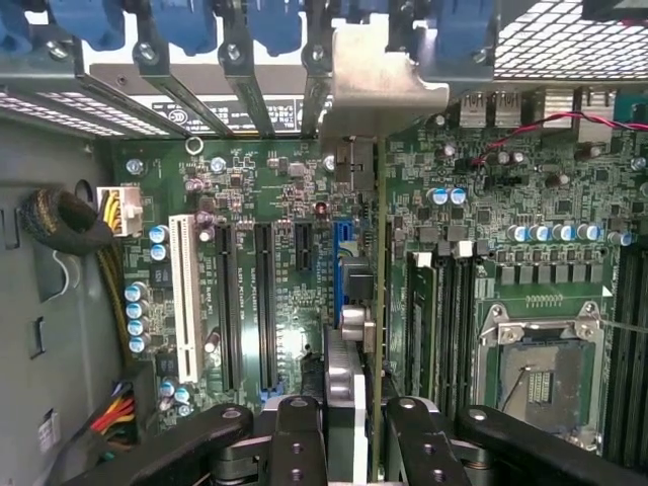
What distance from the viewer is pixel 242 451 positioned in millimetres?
92

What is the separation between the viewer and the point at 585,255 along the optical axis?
222mm

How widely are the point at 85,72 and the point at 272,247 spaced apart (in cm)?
12.3

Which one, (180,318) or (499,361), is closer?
(180,318)

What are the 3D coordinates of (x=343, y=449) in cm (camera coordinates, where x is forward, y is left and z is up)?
(10.9, -0.6, -5.5)

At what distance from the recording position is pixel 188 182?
0.634 ft

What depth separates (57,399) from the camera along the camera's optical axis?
0.533 ft

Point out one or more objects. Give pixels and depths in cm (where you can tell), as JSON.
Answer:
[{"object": "motherboard", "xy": [282, 201], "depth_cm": 20.8}, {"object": "empty processor socket", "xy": [541, 369], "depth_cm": 22.9}, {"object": "gpu", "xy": [356, 304]}]

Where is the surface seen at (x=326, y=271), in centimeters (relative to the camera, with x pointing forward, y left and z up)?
(21.4, -0.2, -1.3)

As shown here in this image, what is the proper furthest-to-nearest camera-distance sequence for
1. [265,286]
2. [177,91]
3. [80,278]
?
[265,286] > [80,278] > [177,91]

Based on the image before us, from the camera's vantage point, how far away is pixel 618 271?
0.23m

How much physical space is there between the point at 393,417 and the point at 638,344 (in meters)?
0.21

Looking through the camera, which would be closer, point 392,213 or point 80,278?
point 80,278

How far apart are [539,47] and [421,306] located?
12.0cm

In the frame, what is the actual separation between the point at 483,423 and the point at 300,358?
13.6 centimetres

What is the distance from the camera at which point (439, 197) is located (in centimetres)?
20.4

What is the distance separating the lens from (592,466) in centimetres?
7.9

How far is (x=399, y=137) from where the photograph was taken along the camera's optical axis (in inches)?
8.17
